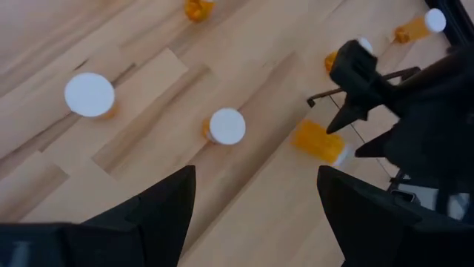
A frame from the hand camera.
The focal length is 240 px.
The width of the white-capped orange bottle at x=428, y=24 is 4 centimetres.
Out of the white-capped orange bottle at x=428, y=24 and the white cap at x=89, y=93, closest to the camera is the white cap.
